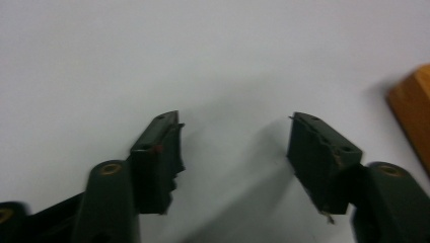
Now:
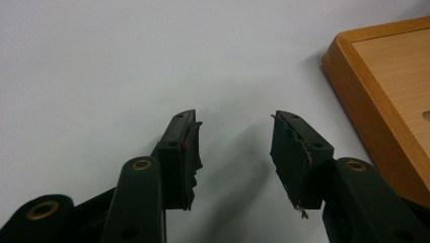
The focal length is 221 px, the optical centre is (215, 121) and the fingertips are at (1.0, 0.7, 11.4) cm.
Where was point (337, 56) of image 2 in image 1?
[414, 92]
